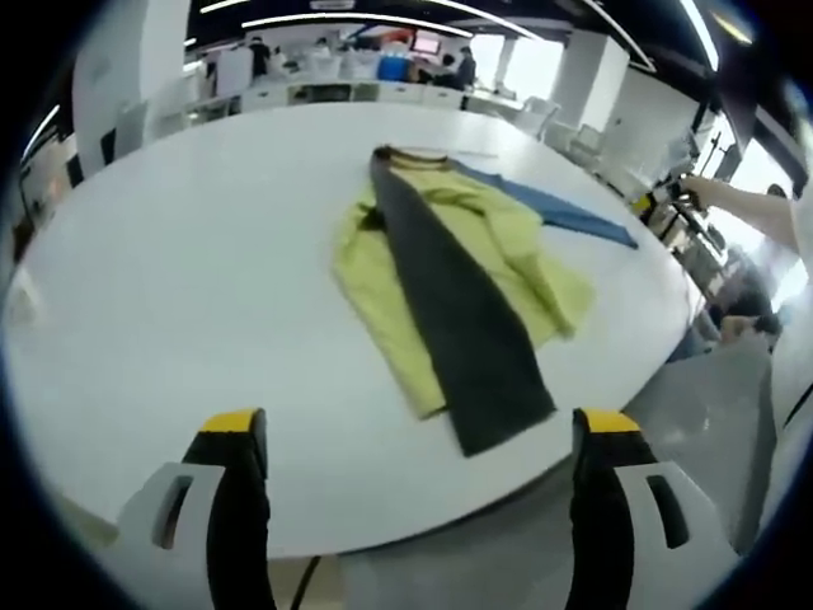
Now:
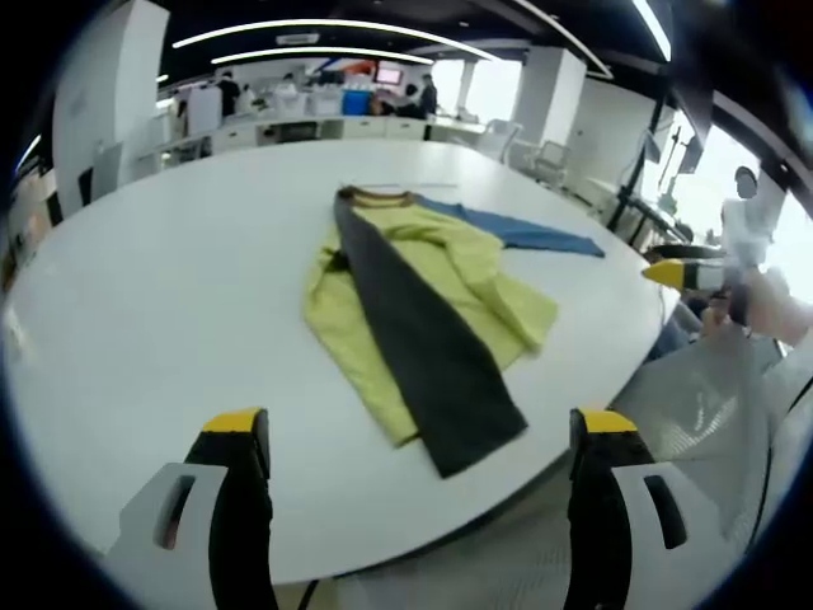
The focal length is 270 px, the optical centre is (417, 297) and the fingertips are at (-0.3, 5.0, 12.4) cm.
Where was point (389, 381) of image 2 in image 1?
[419, 348]
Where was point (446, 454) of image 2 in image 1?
[472, 431]
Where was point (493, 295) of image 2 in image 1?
[531, 270]
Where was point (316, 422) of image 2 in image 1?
[339, 386]
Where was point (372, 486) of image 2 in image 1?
[392, 459]
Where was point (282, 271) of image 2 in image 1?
[313, 225]
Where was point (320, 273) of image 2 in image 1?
[354, 230]
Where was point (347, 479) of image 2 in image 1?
[366, 450]
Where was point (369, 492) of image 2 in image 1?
[387, 466]
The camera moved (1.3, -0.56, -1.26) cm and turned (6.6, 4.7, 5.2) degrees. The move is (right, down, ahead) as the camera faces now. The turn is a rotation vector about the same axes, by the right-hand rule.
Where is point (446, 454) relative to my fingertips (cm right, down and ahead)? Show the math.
Same point in image 1: (472, 431)
Lens distortion: too large to triangulate
Depth by eye ≈ 17.3 cm
Right of the camera ≈ 2.1 cm
Down from the camera ≈ 11.4 cm
From the fingertips = (right, down, depth) - fingertips = (2.1, 11.4, 17.3) - (-0.3, 5.0, 12.4) = (2.4, 6.4, 4.9) cm
Between the fingers? no
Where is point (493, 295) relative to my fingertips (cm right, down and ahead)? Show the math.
Same point in image 1: (531, 270)
Lens distortion: too large to triangulate
Depth by eye ≈ 29.5 cm
Right of the camera ≈ 8.6 cm
Down from the camera ≈ -0.2 cm
From the fingertips = (right, down, depth) - fingertips = (8.6, -0.2, 29.5) - (-0.3, 5.0, 12.4) = (8.9, -5.2, 17.1) cm
Between the fingers? no
